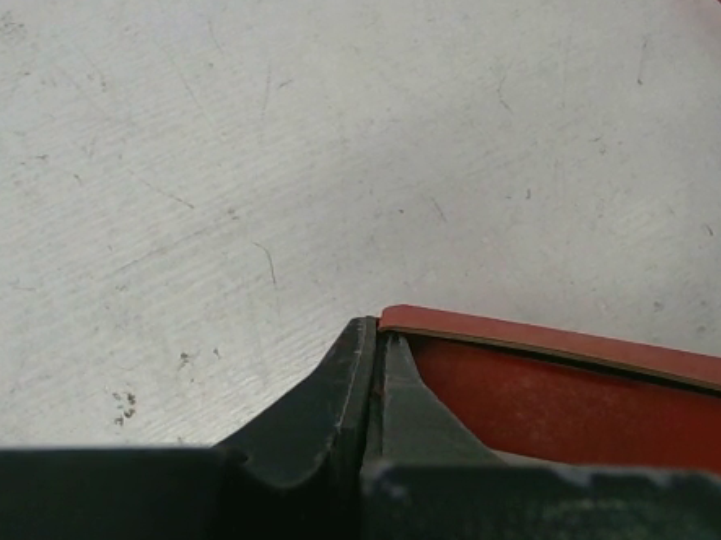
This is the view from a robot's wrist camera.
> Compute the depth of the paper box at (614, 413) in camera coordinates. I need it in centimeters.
15.2
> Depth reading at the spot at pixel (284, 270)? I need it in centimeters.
24.5
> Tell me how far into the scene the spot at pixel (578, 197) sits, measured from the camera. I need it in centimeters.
24.7
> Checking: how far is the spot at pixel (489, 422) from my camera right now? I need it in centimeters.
15.6
